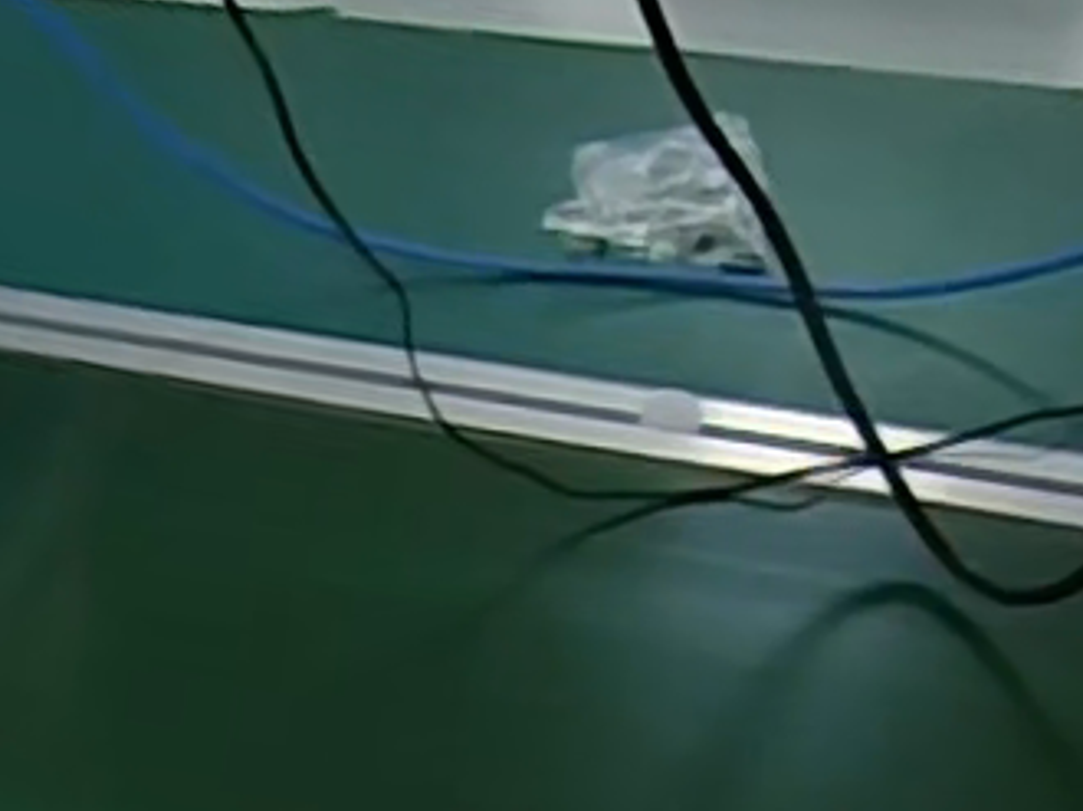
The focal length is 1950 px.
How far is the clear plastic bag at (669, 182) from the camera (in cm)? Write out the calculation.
Edge pixels: (539, 222), (758, 222)
Real size ~ 9.9 cm
Apparent size = 758 - 539 = 219 px
Depth = focal length * real size / apparent size = 1950 * 9.9 / 219 = 88.2 cm
